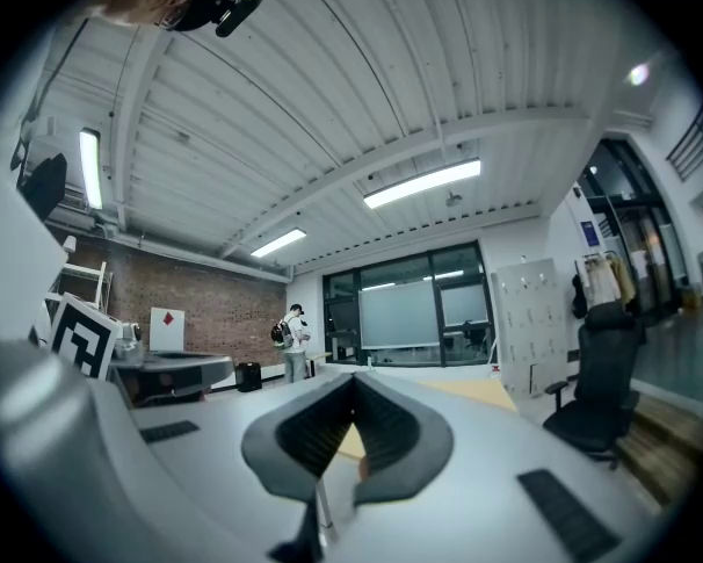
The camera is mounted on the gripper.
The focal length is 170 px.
From the camera's viewpoint, the closer of the surface at (x=508, y=259) and the surface at (x=272, y=377) is the surface at (x=508, y=259).
Of the surface at (x=342, y=327) and the surface at (x=414, y=218), the more distant from the viewpoint is the surface at (x=342, y=327).
Along the camera's viewing axis, the surface at (x=500, y=367) is 1.94 m out.
The camera is separated from the surface at (x=194, y=293) by 2.63 m.
Along the camera's viewing axis, the surface at (x=369, y=219) is 2.68 m out.
